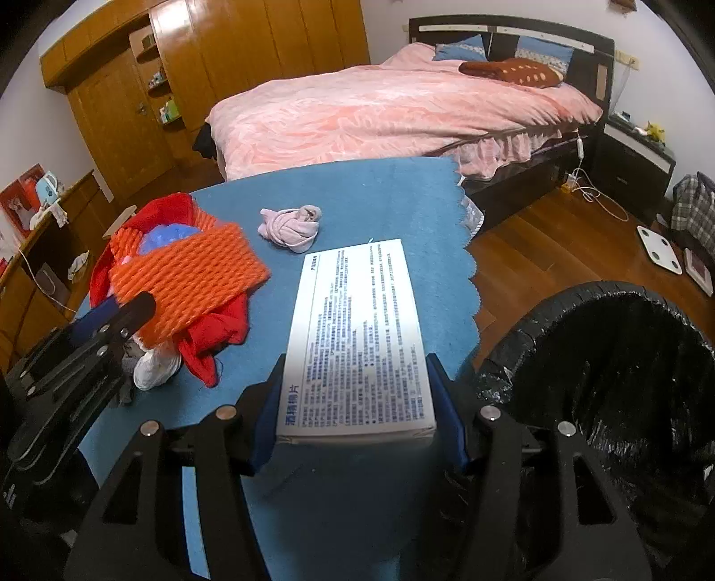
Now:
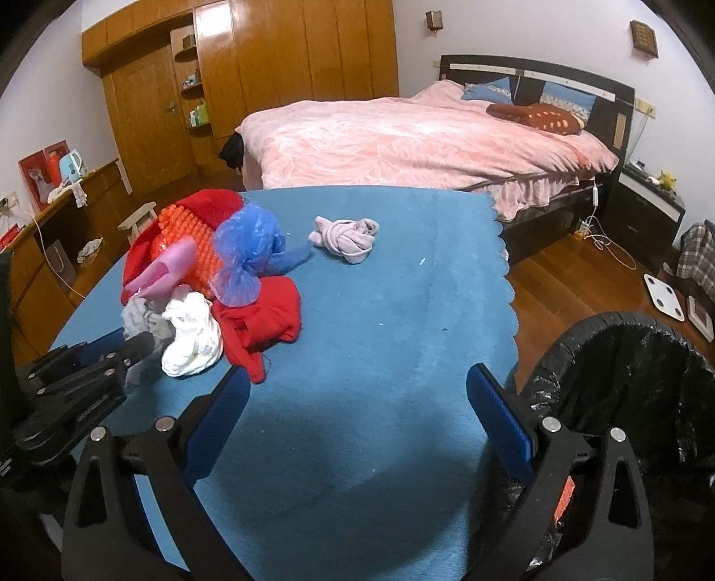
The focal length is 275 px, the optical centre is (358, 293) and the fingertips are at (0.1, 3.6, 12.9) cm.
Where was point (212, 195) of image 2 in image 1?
[160, 205]
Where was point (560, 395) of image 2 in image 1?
[515, 391]
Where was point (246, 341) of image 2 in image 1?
[193, 350]
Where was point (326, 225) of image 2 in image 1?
[270, 216]
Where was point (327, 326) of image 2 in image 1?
[274, 323]
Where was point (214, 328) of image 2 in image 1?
[169, 340]
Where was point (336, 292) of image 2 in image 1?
[283, 286]
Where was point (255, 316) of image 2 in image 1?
[199, 326]
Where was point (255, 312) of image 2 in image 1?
[198, 322]
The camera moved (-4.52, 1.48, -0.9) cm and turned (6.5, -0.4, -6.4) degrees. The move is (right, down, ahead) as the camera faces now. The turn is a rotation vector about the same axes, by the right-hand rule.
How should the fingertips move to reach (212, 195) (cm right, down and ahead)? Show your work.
In image 1: (160, 205)
Lens distortion: too large to triangulate
Depth: about 24.9 cm
Right of the camera: about -15.6 cm
Down from the camera: about -10.4 cm
Offset = (right, down, depth) - fingertips = (-15.6, -10.4, 24.9) - (0.1, 3.6, 12.9) = (-15.7, -14.0, 12.0) cm
Between the fingers? no
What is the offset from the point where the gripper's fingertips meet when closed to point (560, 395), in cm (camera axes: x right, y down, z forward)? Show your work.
In image 1: (515, 391)
Lens distortion: too large to triangulate
Depth: about 12.9 cm
Right of the camera: about 12.7 cm
Down from the camera: about 6.4 cm
Offset = (right, down, depth) - fingertips = (12.7, 6.4, 12.9) - (0.1, 3.6, 12.9) = (12.6, 2.8, 0.0) cm
Between the fingers? no
